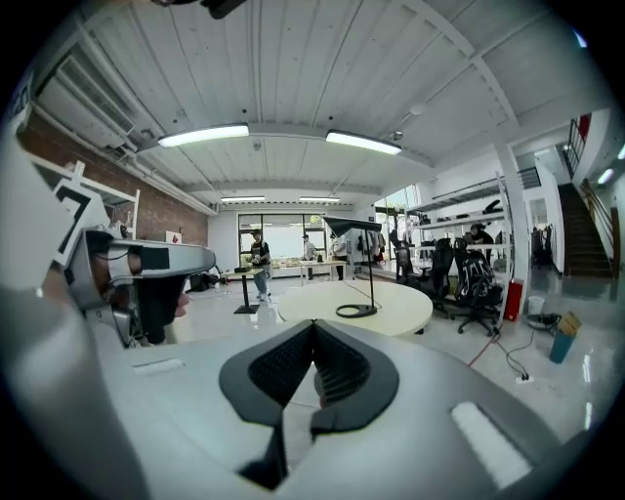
### Checking: how far is the point at (351, 140) from my camera right now (feet)? Tell me briefly.
Around 4.9 feet.

### Is there a lamp in this image? (yes/no)
yes

### How far does the camera sit from the point at (366, 187) (feet)? Answer in a sentence.
I'd estimate 11.8 feet.

